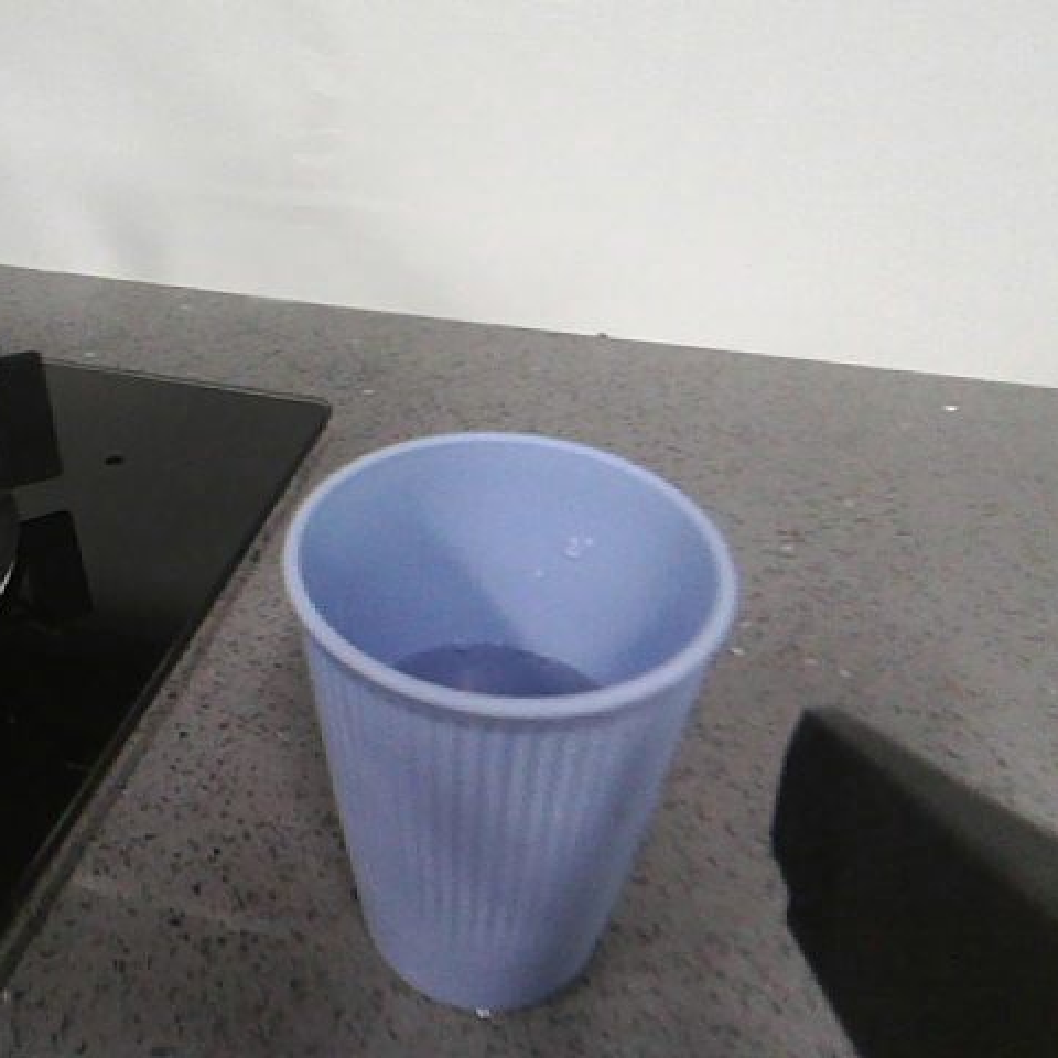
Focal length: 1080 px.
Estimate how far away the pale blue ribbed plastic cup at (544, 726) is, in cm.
23.4
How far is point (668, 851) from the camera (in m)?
0.275
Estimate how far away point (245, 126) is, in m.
0.498
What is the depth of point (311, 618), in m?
0.186
